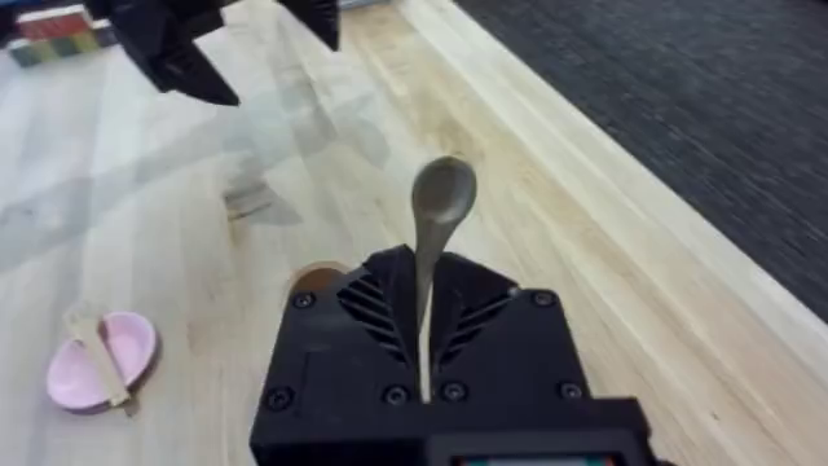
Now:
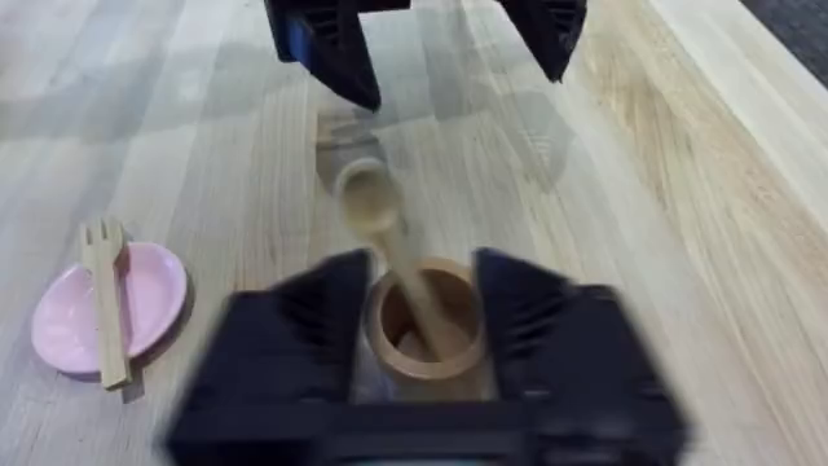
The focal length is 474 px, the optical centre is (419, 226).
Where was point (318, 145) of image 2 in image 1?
[229, 216]
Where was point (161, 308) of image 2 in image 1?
[138, 353]
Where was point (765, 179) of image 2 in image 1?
[530, 166]
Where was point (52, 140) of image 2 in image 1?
[17, 263]
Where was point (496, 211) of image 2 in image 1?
[361, 229]
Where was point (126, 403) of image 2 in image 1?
[129, 417]
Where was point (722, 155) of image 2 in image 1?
[503, 158]
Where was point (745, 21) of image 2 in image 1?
[513, 63]
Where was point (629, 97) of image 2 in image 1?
[441, 133]
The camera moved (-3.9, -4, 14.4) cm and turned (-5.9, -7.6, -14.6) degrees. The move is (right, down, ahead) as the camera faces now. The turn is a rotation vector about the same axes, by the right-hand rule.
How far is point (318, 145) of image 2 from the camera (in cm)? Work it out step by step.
In image 1: (229, 216)
Lens distortion: small
Without the rotation = (229, 216) rotated by (5.9, 7.6, 14.6) degrees = (311, 130)
Disparity in y = 130 - 145 = -15 px
Pixels from centre = 130 - 226 = -96 px
Depth = (focal length * move down - pixels from centre * move ahead) / disparity = (474 * (-4) - (-96) * 14.4) / (-15) = (-1896 - (-1382.4)) / (-15) = -513.6 / (-15) = 34.2 cm
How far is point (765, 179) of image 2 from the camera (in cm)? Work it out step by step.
In image 1: (530, 166)
Lens distortion: small
Without the rotation = (530, 166) rotated by (5.9, 7.6, 14.6) degrees = (619, 153)
Disparity in x = 619 - 765 = -146 px
Pixels from centre = 619 - 419 = 200 px
Depth = (focal length * move right - pixels from centre * move ahead) / disparity = (474 * (-3.9) - 200 * 14.4) / (-146) = (-1848.6 - 2880) / (-146) = -4728.6 / (-146) = 32.4 cm
